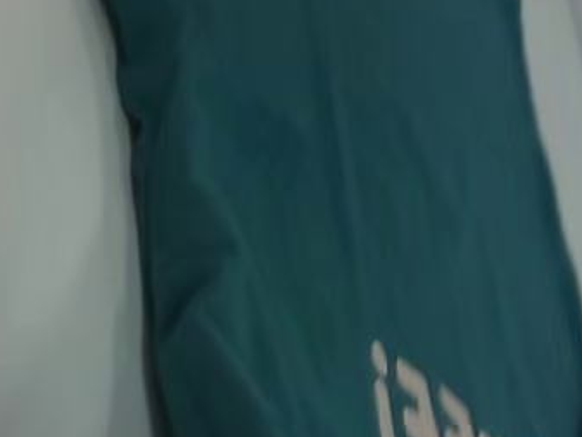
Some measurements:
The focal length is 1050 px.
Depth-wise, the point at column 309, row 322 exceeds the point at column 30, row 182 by 3.9 inches.
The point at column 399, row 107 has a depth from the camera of 20.6 inches.
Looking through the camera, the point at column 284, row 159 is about 14.6 inches away.
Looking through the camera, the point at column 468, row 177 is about 23.5 inches away.
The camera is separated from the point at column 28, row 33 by 10.5 inches.
